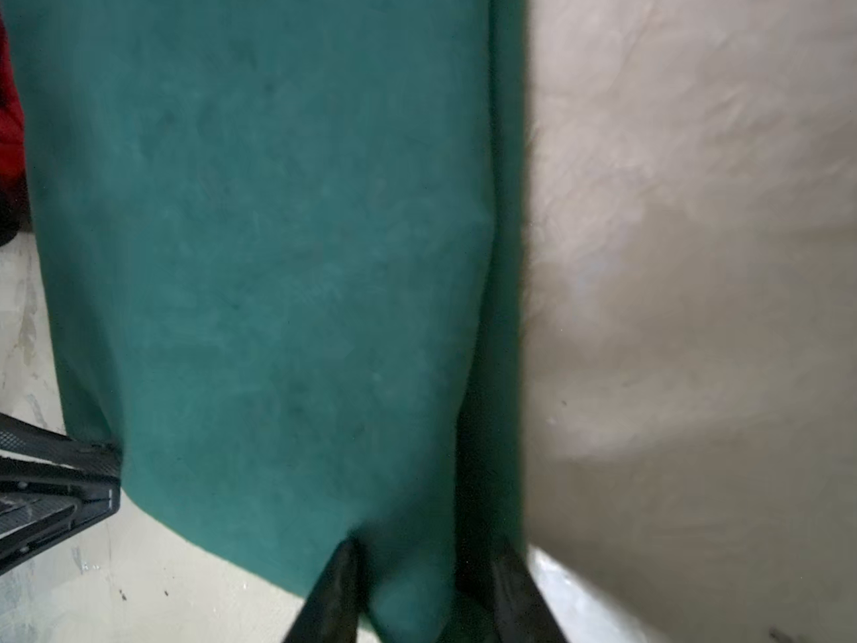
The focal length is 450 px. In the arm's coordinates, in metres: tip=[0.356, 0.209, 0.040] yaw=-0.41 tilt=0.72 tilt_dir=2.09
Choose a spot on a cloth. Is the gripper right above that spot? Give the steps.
Cloth: at (272, 82)
Going straight down, the gripper lands at: (461, 530)
Error right in the image ≈ -0.040 m
Error up in the image ≈ 0.102 m
Image right, in the arm's axes = (cos(yaw), sin(yaw)) = (cos(-0.41), sin(-0.41)) = (0.917, -0.399)
Image up, in the arm's axes = (-sin(yaw), cos(yaw)) = (0.399, 0.917)
Move = error right * image right + error up * image up = -0.040 * (0.917, -0.399) + 0.102 * (0.399, 0.917) = (0.004, 0.109) m
Goal = tip + move = (0.356, 0.209) + (0.004, 0.109) = (0.360, 0.318) m
Distance to move = sqrt(0.004^2 + 0.109^2) = 0.109 m
Lined up (within 0.02 m)? 0.109 >= 0.02, so no
